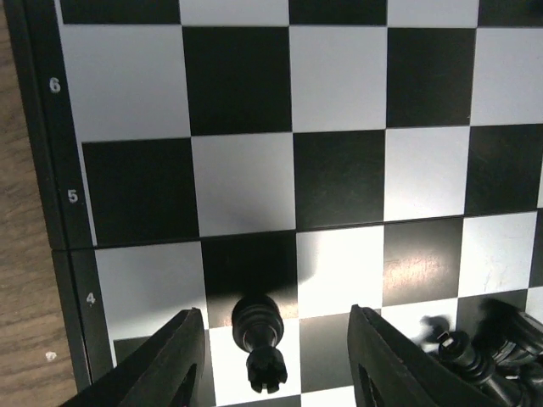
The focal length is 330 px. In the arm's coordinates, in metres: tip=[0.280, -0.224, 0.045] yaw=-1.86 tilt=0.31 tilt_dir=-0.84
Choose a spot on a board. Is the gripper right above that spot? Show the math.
Board: at (325, 157)
Where the gripper would land: (271, 310)
Error right in the image ~ 0.020 m
Error up in the image ~ 0.048 m
Image right, in the arm's axes = (cos(yaw), sin(yaw)) = (cos(-1.86), sin(-1.86)) = (-0.285, -0.958)
Image up, in the arm's axes = (-sin(yaw), cos(yaw)) = (0.958, -0.285)
Move = error right * image right + error up * image up = 0.020 * (-0.285, -0.958) + 0.048 * (0.958, -0.285) = (0.040, -0.033) m
Target = tip + move = (0.280, -0.224) + (0.040, -0.033) = (0.320, -0.257) m
Length of the move = sqrt(0.040**2 + (-0.033)**2) = 0.052 m
Lined up (within 0.02 m)? 0.052 >= 0.02, so no
